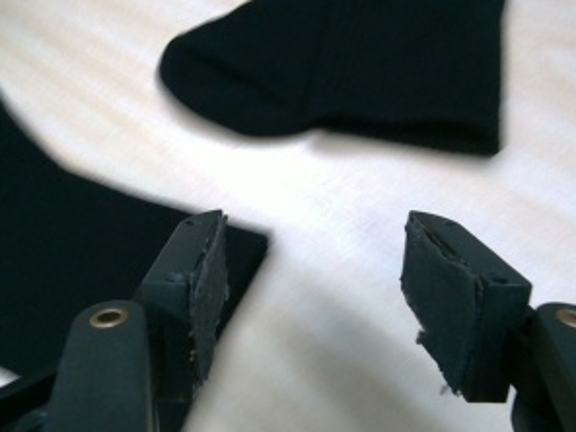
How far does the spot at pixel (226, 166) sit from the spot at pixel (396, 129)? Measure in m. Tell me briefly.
That's roughly 0.068 metres.
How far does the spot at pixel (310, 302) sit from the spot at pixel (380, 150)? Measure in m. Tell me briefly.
That's roughly 0.065 metres.
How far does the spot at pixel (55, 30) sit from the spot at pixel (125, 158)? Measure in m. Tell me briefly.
That's roughly 0.100 metres.
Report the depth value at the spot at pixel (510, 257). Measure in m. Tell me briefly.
0.140 metres or so.
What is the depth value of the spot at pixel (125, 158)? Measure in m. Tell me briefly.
The spot at pixel (125, 158) sits about 0.171 metres away.
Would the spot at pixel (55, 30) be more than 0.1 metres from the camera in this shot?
yes
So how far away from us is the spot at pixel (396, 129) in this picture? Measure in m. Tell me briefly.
0.166 metres or so.
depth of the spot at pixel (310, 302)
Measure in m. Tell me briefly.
About 0.138 metres from the camera.
